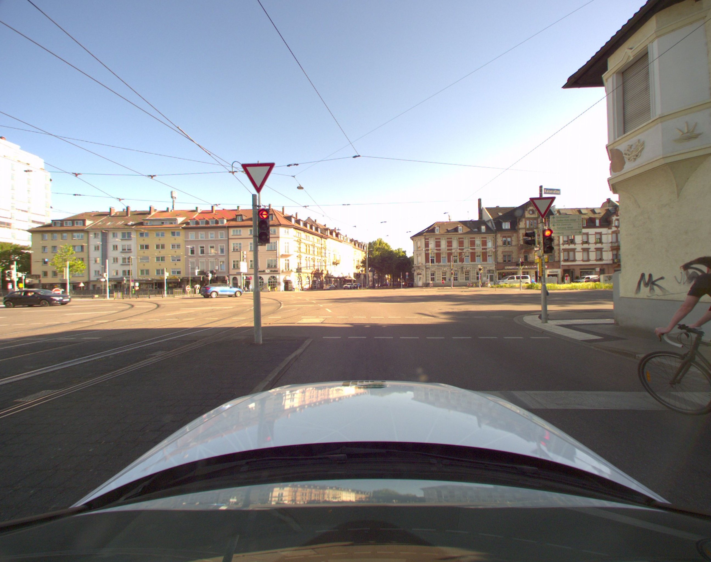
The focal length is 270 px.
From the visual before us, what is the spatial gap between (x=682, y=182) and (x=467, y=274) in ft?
192

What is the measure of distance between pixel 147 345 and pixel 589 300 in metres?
21.8

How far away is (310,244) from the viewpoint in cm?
6795

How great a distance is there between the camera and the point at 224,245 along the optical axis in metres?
58.3

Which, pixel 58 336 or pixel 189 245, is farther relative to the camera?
pixel 189 245

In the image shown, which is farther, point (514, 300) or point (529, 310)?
point (514, 300)

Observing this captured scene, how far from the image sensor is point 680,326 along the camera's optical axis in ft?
9.71

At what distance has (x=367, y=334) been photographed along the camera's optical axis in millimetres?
7431

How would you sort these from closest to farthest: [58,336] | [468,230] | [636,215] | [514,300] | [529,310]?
[636,215]
[58,336]
[529,310]
[514,300]
[468,230]

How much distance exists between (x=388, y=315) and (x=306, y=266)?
4915 centimetres

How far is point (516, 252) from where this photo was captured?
57.1 meters

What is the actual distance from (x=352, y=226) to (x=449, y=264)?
42.1 metres

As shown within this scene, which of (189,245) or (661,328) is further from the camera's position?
(189,245)

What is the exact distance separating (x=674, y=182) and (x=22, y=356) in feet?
48.2

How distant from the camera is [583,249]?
56888 mm

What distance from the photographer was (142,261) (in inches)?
2308

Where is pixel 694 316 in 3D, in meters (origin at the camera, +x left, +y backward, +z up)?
(-3.73, -2.97, -0.41)

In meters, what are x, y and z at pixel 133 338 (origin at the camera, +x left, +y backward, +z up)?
(6.08, -7.13, -1.56)

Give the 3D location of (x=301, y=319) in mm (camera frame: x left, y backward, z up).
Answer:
(2218, -10005, -1489)

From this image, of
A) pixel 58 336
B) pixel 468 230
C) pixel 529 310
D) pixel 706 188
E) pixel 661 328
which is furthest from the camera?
pixel 468 230

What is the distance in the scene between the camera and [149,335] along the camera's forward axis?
7.50 meters

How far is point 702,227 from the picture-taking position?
5720mm

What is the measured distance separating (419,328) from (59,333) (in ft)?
37.4
